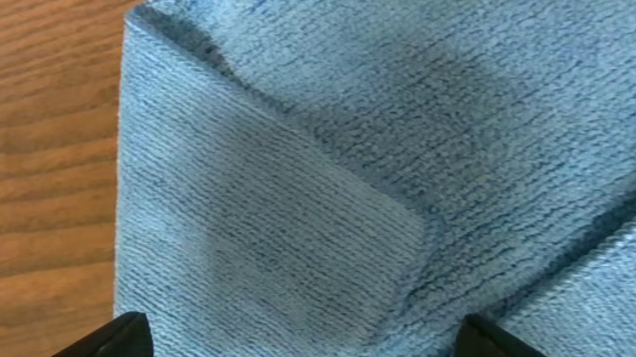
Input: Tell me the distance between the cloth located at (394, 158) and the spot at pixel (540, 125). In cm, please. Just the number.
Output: 4.7
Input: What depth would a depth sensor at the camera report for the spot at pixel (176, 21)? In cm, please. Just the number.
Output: 14.5
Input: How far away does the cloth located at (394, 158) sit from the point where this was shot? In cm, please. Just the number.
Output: 13.5
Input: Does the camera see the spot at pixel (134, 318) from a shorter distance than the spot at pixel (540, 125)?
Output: yep
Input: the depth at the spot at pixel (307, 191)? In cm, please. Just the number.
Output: 13.1
